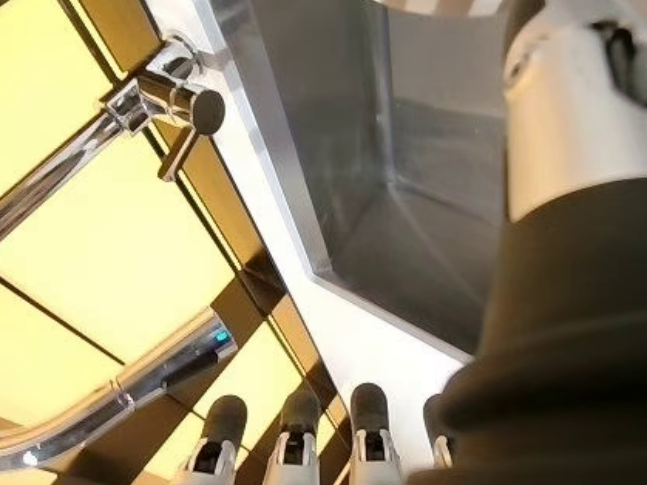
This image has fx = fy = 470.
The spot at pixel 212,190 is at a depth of 71.0 centimeters.
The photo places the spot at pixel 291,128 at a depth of 56.1 centimeters.
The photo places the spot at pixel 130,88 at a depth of 44.1 centimeters.
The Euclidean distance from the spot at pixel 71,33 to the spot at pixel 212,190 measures 28.2 centimeters.
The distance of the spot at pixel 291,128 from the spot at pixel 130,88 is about 18.2 centimeters.
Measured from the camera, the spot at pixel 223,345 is 31.4 centimeters away.
